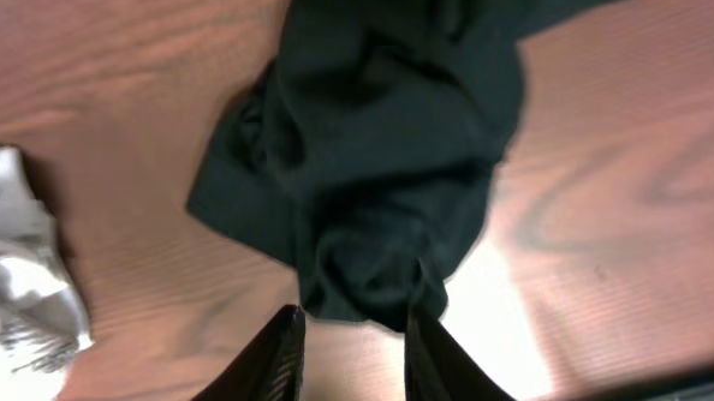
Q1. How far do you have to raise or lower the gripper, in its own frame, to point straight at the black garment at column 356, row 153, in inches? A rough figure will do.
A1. down 1

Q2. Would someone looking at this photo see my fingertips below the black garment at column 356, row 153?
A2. yes

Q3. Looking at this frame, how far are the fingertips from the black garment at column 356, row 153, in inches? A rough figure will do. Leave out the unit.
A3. 7

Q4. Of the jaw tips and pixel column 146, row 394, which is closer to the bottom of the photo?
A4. pixel column 146, row 394

